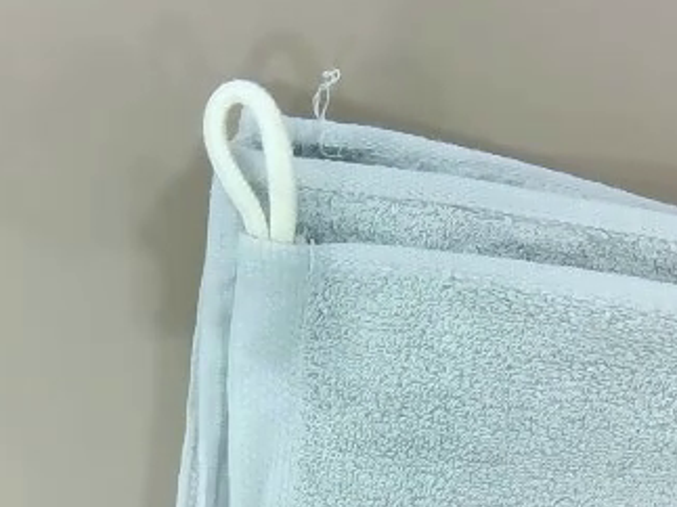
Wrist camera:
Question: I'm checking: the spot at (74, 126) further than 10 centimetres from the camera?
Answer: Yep.

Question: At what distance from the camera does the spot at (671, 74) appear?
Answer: 19.4 centimetres.

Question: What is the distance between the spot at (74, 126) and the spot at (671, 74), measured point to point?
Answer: 16.1 centimetres.

